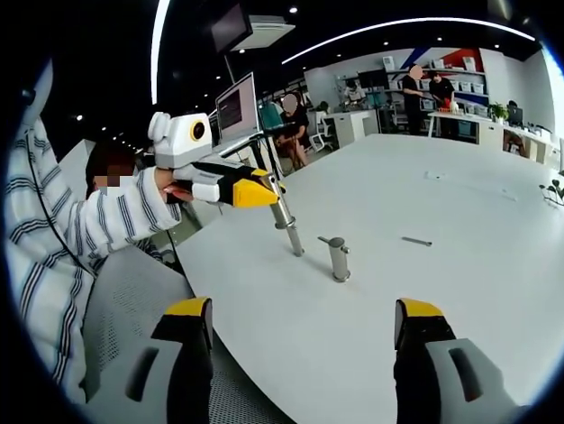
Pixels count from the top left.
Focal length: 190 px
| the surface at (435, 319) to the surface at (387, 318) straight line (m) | 0.135 |
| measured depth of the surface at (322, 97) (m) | 5.161 |
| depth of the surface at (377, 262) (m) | 0.248 |
